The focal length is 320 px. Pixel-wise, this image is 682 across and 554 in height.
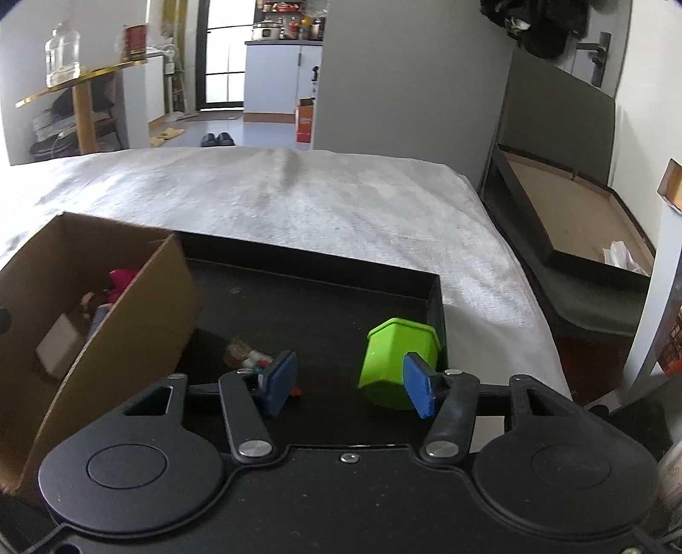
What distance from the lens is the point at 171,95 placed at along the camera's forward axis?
2.408 m

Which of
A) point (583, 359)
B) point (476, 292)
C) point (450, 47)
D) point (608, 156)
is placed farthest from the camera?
point (450, 47)

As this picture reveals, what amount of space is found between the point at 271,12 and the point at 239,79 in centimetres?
78.0

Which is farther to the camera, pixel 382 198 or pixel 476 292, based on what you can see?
pixel 382 198

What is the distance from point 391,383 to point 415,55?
1535mm

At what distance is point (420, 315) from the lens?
0.301 m

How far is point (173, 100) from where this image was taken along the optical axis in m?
2.472

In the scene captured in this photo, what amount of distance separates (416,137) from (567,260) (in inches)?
50.29

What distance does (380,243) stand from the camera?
0.394 m

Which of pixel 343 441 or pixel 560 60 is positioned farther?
pixel 560 60

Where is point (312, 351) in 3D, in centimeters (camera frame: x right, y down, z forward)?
(-3.0, 5.8, 25.6)

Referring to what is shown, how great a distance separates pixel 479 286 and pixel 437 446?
31.9cm

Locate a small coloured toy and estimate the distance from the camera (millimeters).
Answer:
(249, 358), 212 millimeters

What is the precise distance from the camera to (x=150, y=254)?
0.206m

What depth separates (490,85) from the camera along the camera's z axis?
1.255m

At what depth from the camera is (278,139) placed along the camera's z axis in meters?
2.119

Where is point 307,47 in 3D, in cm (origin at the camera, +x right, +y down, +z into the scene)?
(-34.2, -190.7, 206.1)

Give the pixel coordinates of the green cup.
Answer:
[397,362]

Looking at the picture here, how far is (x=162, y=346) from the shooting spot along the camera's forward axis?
184mm
